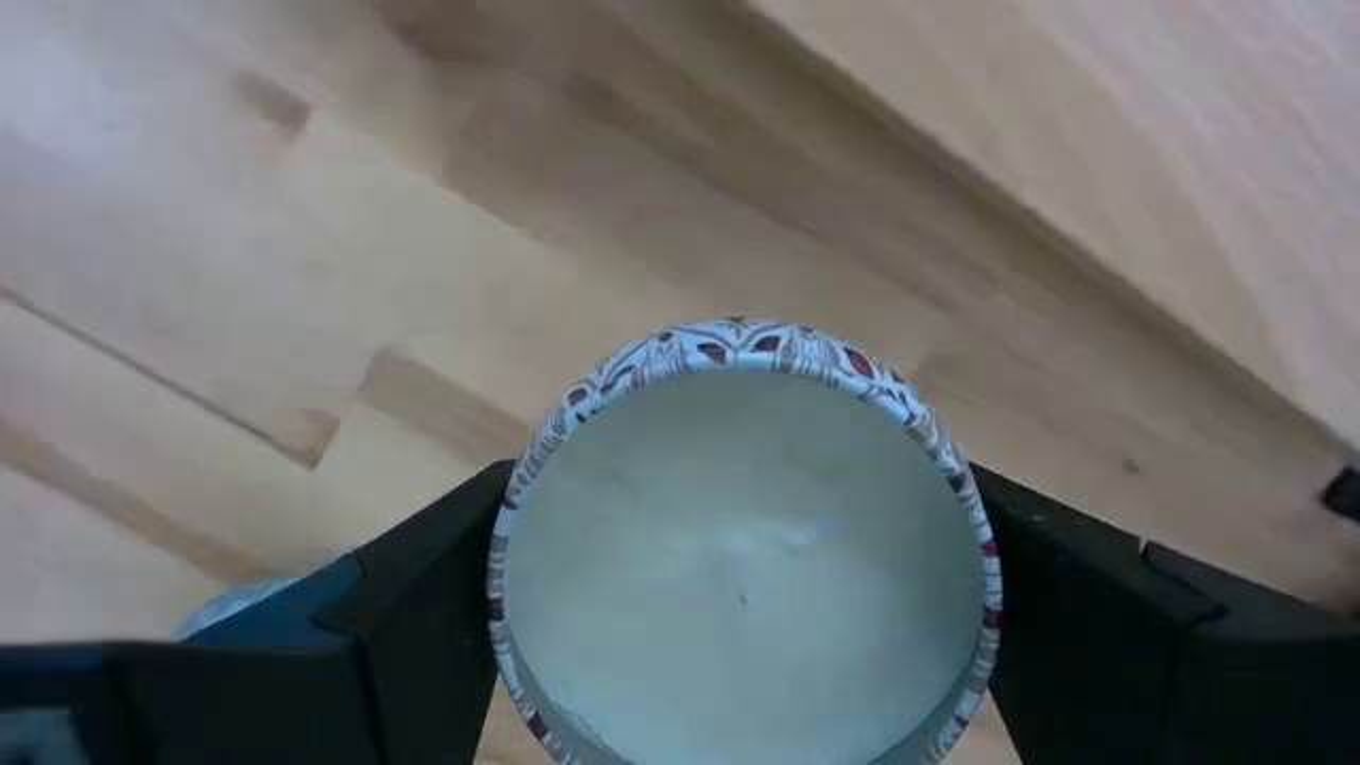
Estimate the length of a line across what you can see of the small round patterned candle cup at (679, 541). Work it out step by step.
Real size ≈ 6.0 cm
Edge pixels: (491, 541), (991, 541)
Apparent size = 991 - 491 = 500 px
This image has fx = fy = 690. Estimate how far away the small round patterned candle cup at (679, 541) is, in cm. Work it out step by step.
Depth = focal length × real size / apparent size = 690 × 6.0 / 500 = 8.3 cm
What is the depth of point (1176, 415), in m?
0.189
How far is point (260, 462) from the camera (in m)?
0.193
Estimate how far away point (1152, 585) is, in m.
0.066
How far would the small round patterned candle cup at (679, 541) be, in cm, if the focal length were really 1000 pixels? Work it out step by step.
Depth = focal length × real size / apparent size = 1000 × 6.0 / 500 = 12.0 cm
